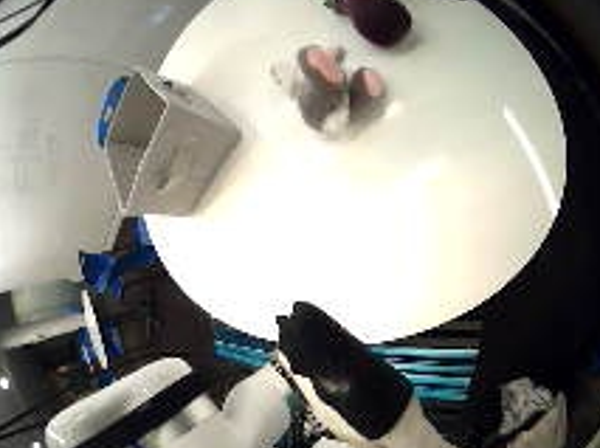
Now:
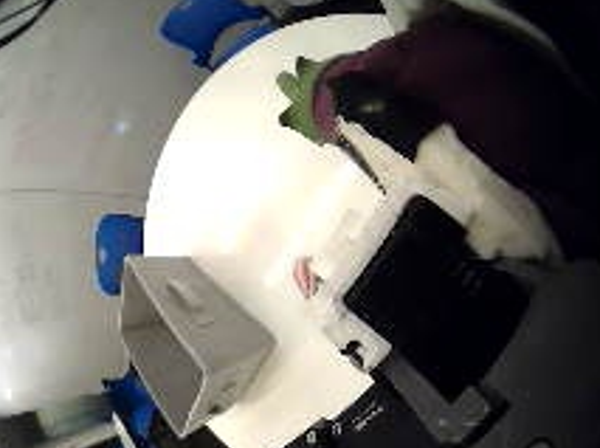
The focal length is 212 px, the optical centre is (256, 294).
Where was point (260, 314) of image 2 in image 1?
[236, 116]
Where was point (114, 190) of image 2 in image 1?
[134, 61]
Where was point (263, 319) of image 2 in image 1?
[237, 119]
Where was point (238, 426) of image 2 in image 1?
[187, 245]
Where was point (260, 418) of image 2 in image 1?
[209, 227]
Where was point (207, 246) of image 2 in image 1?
[208, 73]
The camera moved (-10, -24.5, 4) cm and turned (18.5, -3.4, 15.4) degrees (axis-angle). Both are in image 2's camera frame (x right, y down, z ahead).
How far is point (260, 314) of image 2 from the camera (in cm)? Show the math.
Same point in image 1: (236, 116)
Lens distortion: too large to triangulate
Depth ~ 39.6 cm
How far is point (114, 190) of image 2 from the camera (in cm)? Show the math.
Same point in image 1: (134, 61)
Lens distortion: too large to triangulate
Depth ~ 140.8 cm
